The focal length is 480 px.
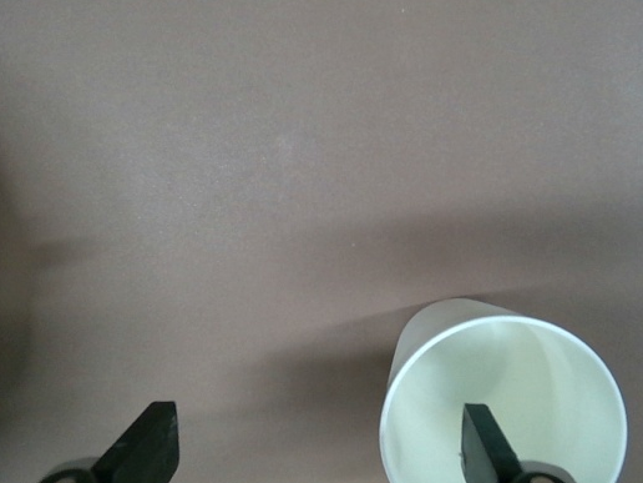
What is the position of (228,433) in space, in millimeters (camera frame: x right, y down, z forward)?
(-46, 95, 241)

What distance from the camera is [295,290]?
233mm

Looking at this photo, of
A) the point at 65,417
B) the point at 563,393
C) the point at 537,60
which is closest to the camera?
the point at 563,393

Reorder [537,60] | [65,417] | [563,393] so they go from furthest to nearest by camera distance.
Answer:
1. [65,417]
2. [537,60]
3. [563,393]

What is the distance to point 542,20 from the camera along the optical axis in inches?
8.47

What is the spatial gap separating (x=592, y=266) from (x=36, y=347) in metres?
0.274

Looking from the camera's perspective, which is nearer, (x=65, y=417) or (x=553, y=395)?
(x=553, y=395)

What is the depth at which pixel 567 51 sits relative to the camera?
215 mm

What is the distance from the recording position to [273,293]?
23.5 centimetres

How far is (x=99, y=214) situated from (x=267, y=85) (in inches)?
4.02

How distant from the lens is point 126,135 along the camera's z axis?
236mm

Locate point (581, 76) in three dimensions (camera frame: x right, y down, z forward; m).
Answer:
(0.120, -0.076, 0.215)

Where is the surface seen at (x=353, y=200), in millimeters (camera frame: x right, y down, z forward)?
(15, -19, 228)

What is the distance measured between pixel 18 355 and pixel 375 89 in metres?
0.219

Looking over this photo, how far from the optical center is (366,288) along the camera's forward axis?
23.0cm

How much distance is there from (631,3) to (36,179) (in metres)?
0.291

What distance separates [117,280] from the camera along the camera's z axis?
0.241 metres

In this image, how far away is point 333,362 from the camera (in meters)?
0.234

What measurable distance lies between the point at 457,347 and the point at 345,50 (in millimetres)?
149

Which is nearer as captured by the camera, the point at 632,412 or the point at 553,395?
the point at 553,395

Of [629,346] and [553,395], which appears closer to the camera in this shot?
[553,395]

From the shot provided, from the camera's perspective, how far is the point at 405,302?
229 mm

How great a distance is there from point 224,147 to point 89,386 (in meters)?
0.137
